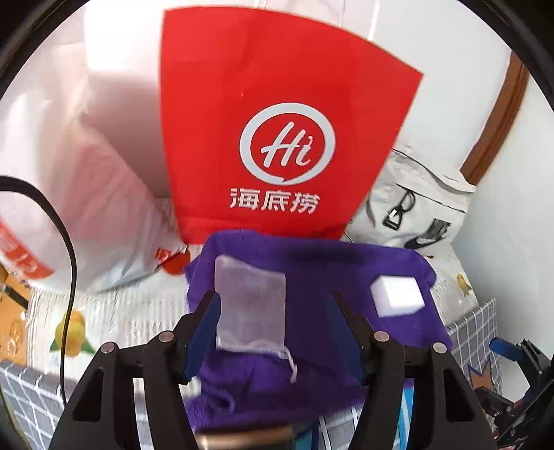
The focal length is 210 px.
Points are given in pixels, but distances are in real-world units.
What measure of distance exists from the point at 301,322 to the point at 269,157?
182mm

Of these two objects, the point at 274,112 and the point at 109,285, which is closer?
the point at 274,112

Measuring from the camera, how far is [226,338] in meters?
0.184

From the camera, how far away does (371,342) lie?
70mm

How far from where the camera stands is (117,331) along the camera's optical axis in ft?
0.590

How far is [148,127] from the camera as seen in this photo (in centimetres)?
23.8

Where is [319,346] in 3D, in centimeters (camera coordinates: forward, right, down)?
(22.1, 5.4, 12.3)

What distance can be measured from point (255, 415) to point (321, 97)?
0.267m

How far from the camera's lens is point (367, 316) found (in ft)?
0.846

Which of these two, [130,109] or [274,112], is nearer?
[274,112]

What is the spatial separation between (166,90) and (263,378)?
0.272 m

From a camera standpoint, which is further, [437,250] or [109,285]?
[437,250]

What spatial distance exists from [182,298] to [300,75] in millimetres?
251

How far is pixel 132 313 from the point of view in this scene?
199mm

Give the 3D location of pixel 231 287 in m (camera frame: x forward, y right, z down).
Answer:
(0.222, -0.045, 0.051)

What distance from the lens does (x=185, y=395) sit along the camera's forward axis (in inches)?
6.33

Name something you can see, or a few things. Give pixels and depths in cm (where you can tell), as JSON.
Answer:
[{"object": "sheer drawstring pouch", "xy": [249, 304], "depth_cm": 22.5}, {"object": "white plastic bag", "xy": [87, 194]}, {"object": "white sponge block", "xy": [398, 296], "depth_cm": 25.3}, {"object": "purple towel", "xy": [322, 332], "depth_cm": 23.4}]

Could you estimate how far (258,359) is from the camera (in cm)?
19.7
